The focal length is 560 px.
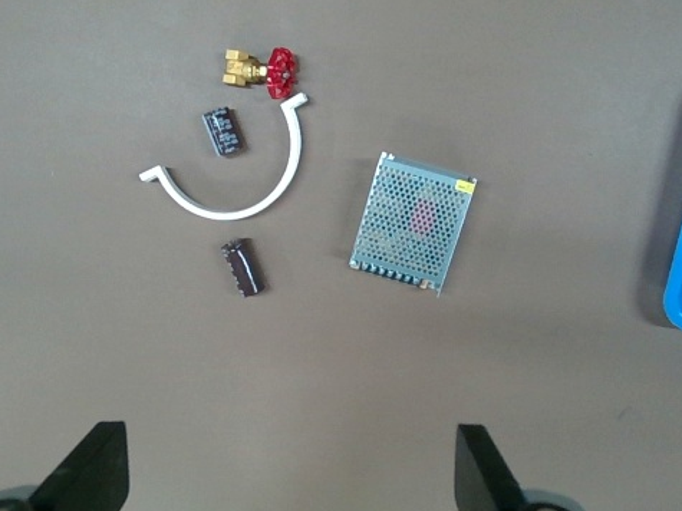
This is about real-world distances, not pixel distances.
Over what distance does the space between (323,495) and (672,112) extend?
1.903ft

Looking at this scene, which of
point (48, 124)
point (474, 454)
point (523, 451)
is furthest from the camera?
point (523, 451)

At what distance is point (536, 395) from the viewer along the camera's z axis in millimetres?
642

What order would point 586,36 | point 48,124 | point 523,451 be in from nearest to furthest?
1. point 586,36
2. point 48,124
3. point 523,451

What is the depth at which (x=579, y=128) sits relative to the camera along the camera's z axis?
1.913 feet

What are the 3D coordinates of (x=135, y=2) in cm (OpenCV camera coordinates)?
(-21.9, -27.0, 57.7)

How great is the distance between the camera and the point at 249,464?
0.677 meters

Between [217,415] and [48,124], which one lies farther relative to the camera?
[217,415]

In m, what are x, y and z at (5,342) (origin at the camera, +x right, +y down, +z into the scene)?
(-0.407, 0.105, 0.661)

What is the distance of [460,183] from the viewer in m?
0.561

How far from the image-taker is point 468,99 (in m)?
0.583

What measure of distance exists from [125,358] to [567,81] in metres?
0.583

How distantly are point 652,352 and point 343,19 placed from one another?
0.496 metres

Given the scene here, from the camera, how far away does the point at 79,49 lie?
1.935 feet

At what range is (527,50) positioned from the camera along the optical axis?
57.0 cm

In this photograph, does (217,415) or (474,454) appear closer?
(474,454)

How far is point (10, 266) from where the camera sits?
64.2 centimetres

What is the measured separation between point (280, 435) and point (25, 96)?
1.593 feet

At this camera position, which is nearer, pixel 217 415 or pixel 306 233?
pixel 306 233

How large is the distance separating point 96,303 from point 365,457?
0.366 m

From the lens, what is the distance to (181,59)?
587 millimetres

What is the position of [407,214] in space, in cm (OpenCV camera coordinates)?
(6.7, -4.2, 57.2)

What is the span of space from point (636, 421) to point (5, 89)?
80.4cm
